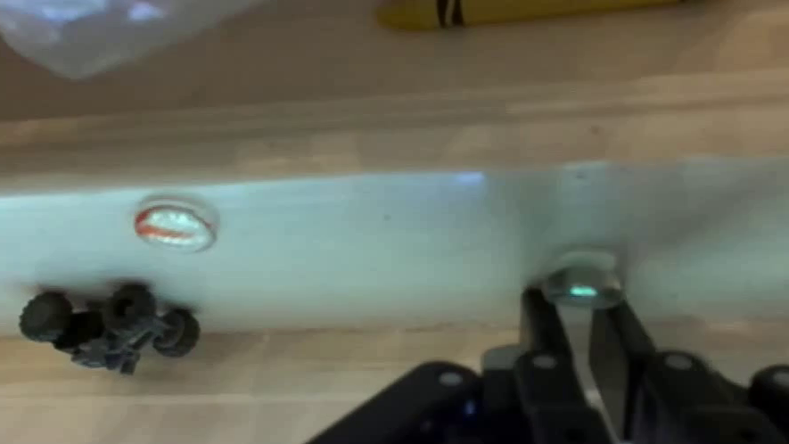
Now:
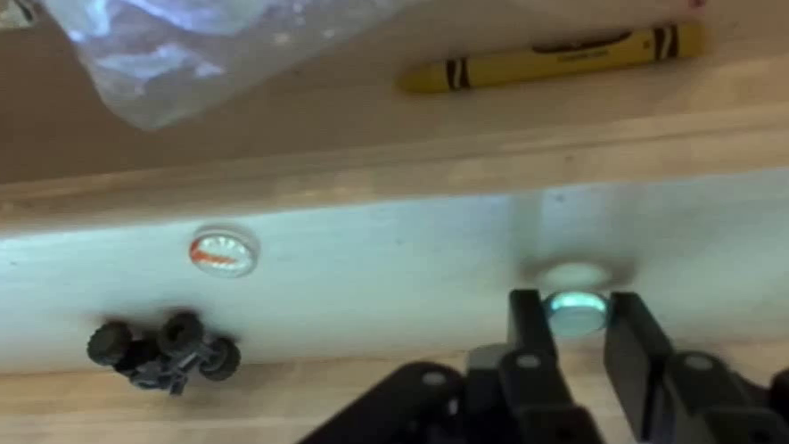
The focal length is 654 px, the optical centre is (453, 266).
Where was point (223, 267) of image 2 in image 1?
[176, 242]
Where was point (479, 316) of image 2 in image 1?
[472, 292]
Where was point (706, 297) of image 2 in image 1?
[725, 279]
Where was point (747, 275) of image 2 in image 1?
[776, 259]
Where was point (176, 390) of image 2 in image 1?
[126, 369]
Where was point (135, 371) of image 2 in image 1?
[77, 349]
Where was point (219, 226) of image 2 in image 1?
[169, 197]
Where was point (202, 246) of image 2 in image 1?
[150, 220]
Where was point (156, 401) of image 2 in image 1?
[105, 374]
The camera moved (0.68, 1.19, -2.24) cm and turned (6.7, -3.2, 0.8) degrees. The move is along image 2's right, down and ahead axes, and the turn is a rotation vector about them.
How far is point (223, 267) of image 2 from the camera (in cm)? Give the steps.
Match in image 1: (176, 242)
Lens distortion: small
With the camera's turn undone = (176, 242) rotated by (-6.7, 3.2, -0.8) degrees = (218, 322)
Parallax in y = 322 - 267 = 55 px
Pixels from centre = 322 - 266 = 56 px
Depth = (focal length · move down - pixels from centre · move ahead) / parallax = (654 · 1.19 - 56 · (-2.24)) / 55 = (778.26 - (-125.44)) / 55 = 903.7 / 55 = 16.4 cm
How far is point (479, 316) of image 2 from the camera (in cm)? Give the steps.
Match in image 1: (472, 292)
Lens distortion: small
With the camera's turn undone = (472, 292) rotated by (-6.7, 3.2, -0.8) degrees = (510, 369)
Parallax in y = 369 - 316 = 53 px
Pixels from centre = 369 - 266 = 103 px
Depth = (focal length · move down - pixels from centre · move ahead) / parallax = (654 · 1.19 - 103 · (-2.24)) / 53 = (778.26 - (-230.72)) / 53 = 1008.98 / 53 = 19.0 cm
